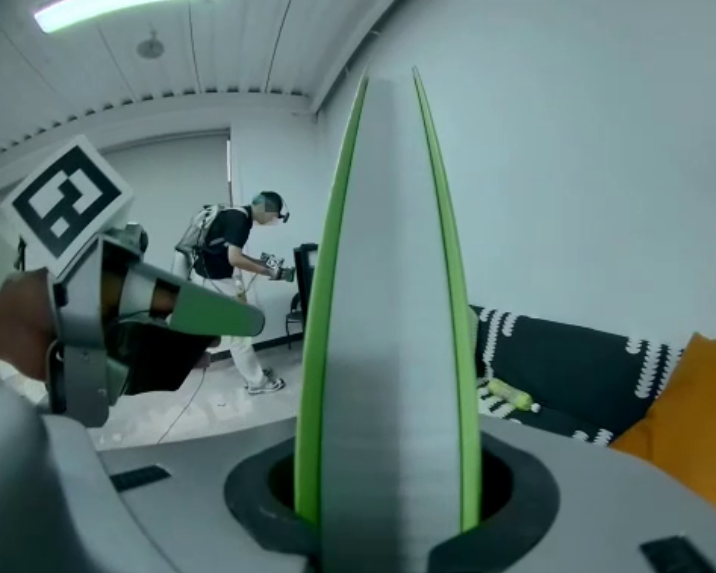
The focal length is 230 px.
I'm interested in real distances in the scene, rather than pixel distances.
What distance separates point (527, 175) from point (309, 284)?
1470 mm

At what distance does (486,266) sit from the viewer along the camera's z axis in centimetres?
91.2

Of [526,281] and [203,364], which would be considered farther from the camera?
[526,281]

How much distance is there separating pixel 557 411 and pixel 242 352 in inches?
74.62

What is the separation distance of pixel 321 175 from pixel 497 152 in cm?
226.5

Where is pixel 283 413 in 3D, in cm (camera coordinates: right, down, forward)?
(-51.7, 84.3, 141.5)

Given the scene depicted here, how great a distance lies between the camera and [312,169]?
259.7 cm

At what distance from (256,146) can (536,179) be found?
276.2cm

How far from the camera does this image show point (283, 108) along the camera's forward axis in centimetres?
235.0

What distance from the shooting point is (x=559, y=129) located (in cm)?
52.4

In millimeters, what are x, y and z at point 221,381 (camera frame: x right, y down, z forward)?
(-1271, 852, 1903)

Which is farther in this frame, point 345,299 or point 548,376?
point 548,376

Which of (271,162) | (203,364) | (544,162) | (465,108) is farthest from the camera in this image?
(271,162)

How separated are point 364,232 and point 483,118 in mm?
1152

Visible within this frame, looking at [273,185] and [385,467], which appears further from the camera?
[273,185]

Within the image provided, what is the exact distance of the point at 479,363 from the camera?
0.895 metres

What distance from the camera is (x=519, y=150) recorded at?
682 millimetres

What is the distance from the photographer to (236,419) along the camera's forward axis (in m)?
1.379

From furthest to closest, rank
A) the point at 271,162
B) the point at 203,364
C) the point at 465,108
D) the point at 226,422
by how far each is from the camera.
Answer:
the point at 271,162 → the point at 226,422 → the point at 465,108 → the point at 203,364

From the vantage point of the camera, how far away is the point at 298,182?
8.378 ft

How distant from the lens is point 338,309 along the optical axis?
0.246 feet

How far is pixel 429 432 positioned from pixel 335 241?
2.83 inches

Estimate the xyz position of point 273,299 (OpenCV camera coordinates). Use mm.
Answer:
(-958, 142, 2551)
